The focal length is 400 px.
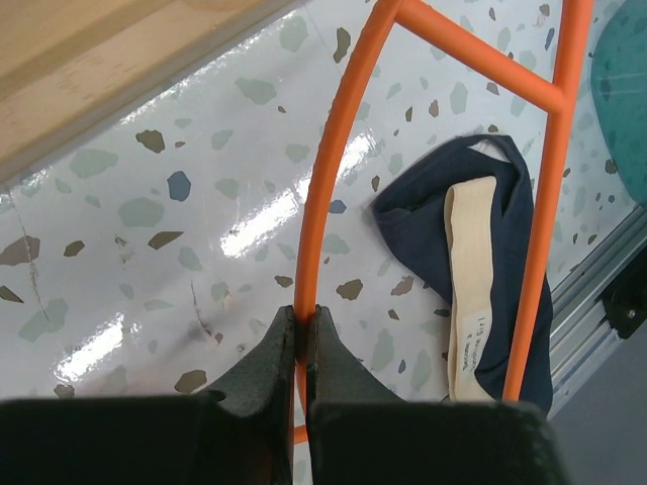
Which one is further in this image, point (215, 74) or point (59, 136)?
point (215, 74)

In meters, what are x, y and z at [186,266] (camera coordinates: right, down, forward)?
(-0.081, 0.012, 0.222)

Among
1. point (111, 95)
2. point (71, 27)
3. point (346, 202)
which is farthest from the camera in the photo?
point (346, 202)

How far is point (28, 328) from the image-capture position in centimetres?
19.7

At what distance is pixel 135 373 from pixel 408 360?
0.631 feet

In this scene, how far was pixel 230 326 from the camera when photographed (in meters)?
0.241

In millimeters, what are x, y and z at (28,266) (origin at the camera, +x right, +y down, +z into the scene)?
(-148, 10, 191)

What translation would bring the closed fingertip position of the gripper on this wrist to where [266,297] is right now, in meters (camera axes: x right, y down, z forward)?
(-0.031, 0.008, 0.098)

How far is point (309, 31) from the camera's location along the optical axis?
8.70 inches

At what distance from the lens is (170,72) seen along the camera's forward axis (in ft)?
0.597

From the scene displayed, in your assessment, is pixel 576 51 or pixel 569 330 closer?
pixel 576 51

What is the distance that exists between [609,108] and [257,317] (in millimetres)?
318

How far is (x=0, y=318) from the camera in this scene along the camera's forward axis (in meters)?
0.191

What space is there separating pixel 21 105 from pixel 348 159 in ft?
0.538

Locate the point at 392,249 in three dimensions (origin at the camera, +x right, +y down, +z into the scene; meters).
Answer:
(0.043, 0.002, 0.268)

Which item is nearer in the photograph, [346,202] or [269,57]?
[269,57]

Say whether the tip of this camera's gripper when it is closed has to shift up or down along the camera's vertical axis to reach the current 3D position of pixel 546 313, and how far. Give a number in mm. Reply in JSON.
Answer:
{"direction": "down", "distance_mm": 33}

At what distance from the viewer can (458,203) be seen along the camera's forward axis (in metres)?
0.265

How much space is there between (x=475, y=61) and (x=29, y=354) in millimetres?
239

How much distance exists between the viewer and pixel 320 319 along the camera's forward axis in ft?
0.406

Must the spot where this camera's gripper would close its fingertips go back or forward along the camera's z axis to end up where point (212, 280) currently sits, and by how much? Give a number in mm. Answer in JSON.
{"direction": "forward", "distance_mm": 82}

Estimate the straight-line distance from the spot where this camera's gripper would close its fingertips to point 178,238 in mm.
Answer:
106

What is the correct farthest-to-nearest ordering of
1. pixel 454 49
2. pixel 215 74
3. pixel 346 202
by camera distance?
pixel 346 202
pixel 215 74
pixel 454 49

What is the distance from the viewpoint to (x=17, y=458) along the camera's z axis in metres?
0.031

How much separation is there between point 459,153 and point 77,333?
262 millimetres

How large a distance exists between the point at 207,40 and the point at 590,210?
0.355 m

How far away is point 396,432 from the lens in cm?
3.2
